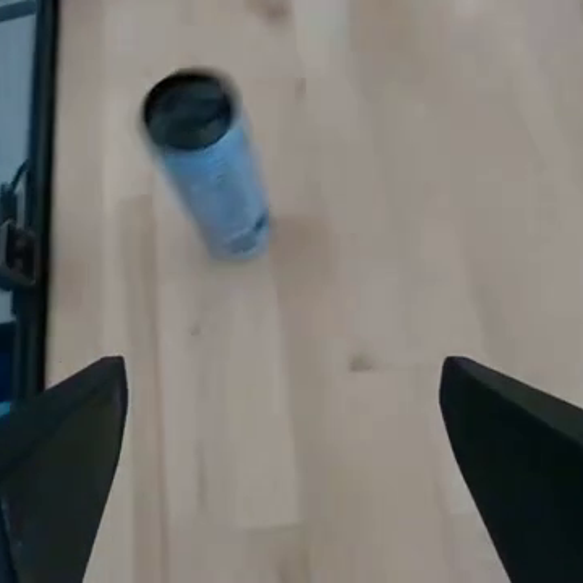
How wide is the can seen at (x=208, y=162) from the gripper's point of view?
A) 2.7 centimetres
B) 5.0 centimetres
B
